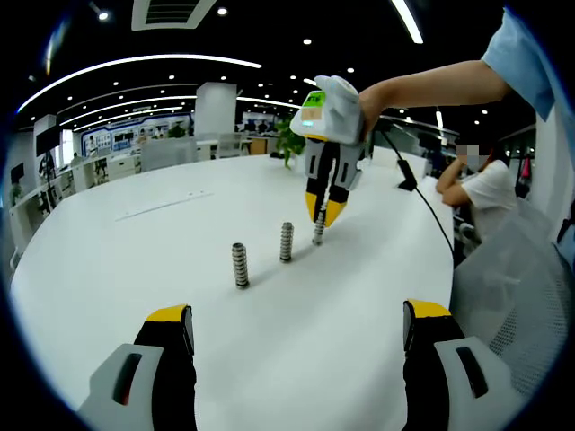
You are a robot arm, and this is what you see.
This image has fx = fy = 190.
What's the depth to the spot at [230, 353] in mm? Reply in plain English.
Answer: Somewhere near 133 mm.
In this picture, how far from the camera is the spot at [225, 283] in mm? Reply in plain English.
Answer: 215 mm.
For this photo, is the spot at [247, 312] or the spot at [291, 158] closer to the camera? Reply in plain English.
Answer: The spot at [247, 312] is closer.
